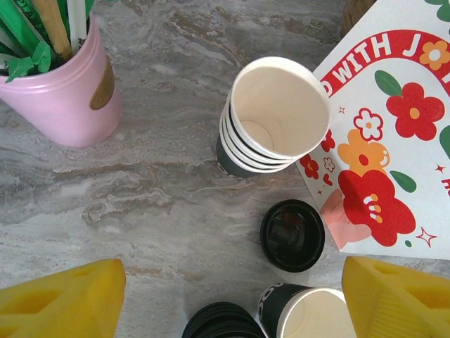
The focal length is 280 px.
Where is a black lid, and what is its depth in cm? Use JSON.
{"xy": [292, 232], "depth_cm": 36.8}
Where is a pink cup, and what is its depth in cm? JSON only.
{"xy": [72, 102], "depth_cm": 24.4}
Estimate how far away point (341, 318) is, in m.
0.274
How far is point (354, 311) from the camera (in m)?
0.086
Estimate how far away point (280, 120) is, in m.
0.305
